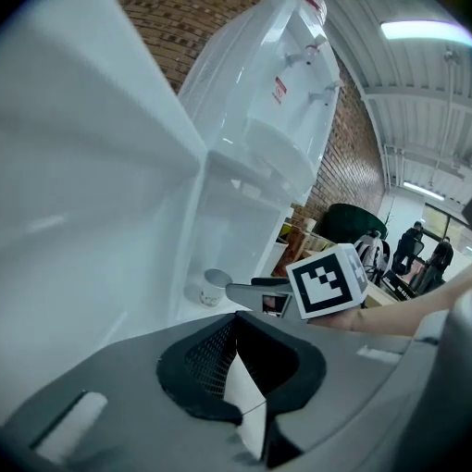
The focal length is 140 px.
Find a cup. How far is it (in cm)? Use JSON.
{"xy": [210, 284], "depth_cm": 30.4}
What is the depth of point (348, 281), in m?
0.120
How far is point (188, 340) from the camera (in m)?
0.063
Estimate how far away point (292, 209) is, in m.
1.078
